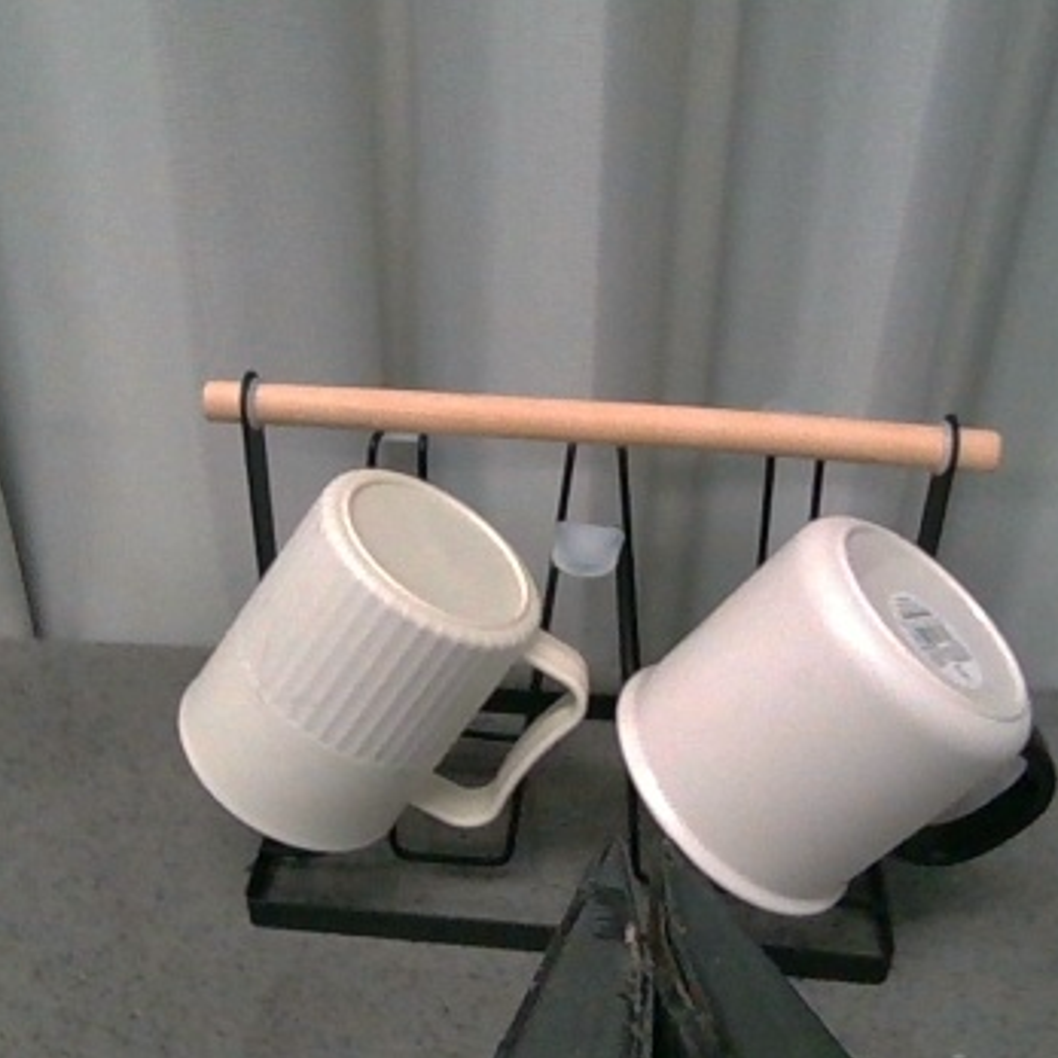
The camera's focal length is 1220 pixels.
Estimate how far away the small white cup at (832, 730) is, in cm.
34.3
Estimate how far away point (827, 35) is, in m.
0.438
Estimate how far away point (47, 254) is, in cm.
48.7
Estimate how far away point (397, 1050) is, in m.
0.389
